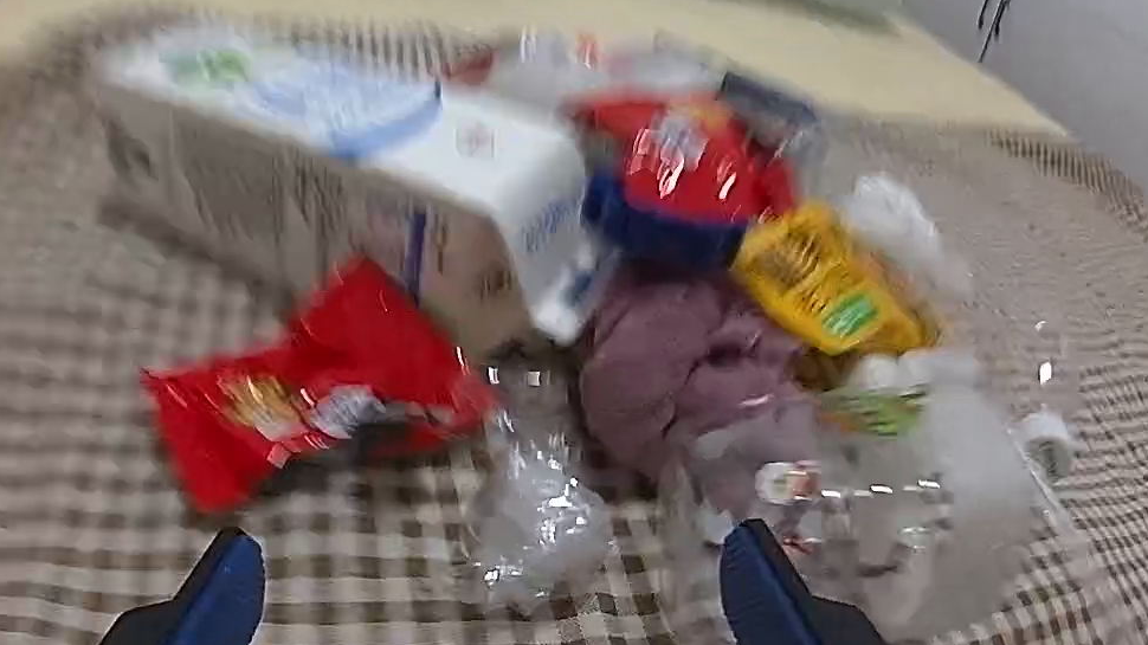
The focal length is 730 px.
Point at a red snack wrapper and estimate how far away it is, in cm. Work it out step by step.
Pixel: (365, 376)
Edge pixels: (176, 472), (438, 331)
Apparent span = √((438 − 176)² + (472 − 331)²) = 298 px
Real span ≈ 9.2 cm
Depth = focal length × real span ÷ apparent span = 730 × 9.2 ÷ 298 = 22.5 cm
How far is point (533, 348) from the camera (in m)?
0.256
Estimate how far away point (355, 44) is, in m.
0.521
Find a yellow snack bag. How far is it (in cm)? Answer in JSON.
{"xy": [798, 264], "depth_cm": 26.3}
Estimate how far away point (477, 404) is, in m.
0.222
